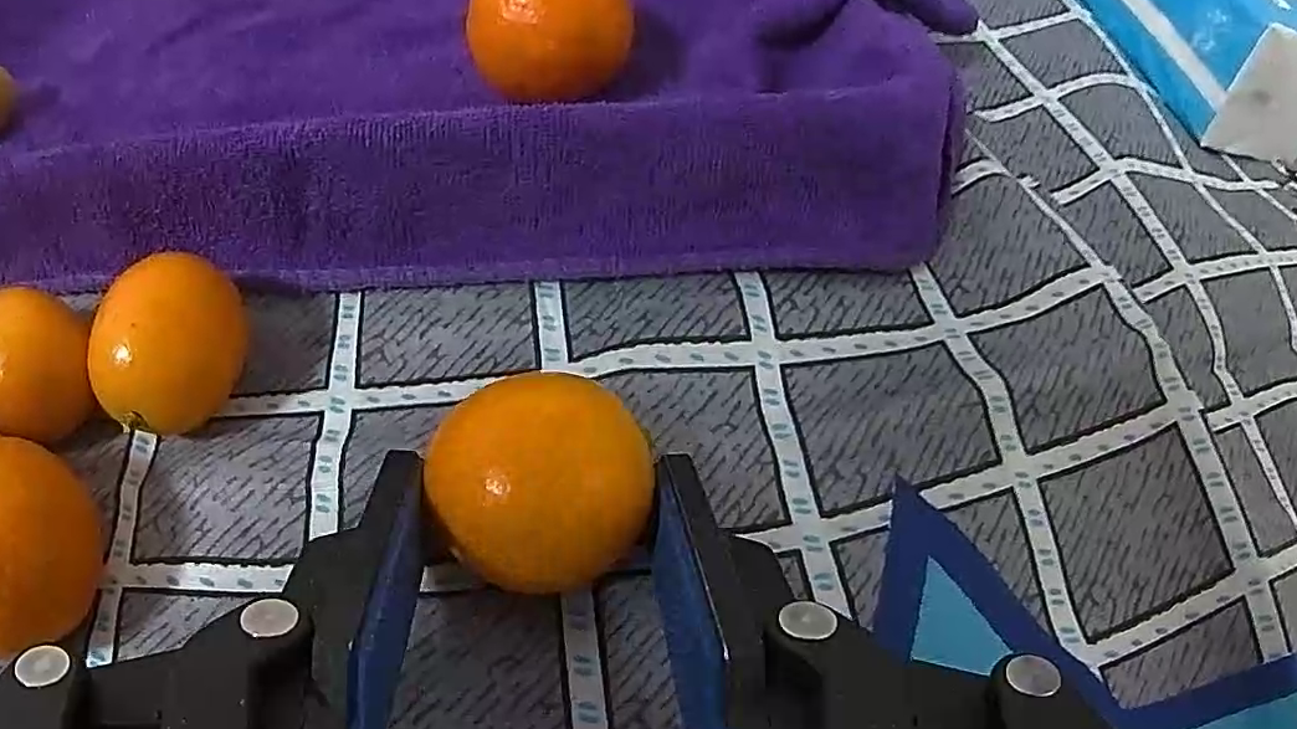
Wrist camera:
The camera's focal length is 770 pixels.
Query: Were the small orange at (541,475) and the smooth orange at (24,345) swapped, would the camera then see the small orange at (541,475) to the right or left of the smooth orange at (24,345)?
Result: left
Query: Compared with panning right, does panning the camera left carry less or more chance of the purple towel at (237,54) blocking the middle of the view?
Result: more
Query: If this image loads line by line from the bottom up, which of the smooth orange at (24,345) or the small orange at (541,475) appears on screen first?
Result: the small orange
Query: If I stand where the camera is, which way do I move my hand to go from the smooth orange at (24,345) to the small orange at (541,475), left or right?
Result: right
